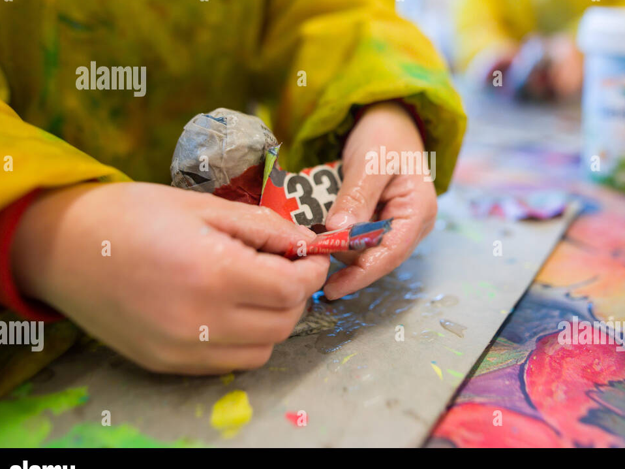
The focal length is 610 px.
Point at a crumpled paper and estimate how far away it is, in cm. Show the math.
Pixel: (219, 149)
Opposite edges: (171, 174), (267, 126)
Apparent span = √((267 − 171)² + (174 − 126)²) = 107 px
Real span ≈ 4.1 cm
Depth = focal length × real span / apparent span = 610 × 4.1 / 107 = 23.4 cm
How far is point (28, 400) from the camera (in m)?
0.21
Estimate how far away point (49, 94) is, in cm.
28.2
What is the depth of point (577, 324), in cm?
26.2
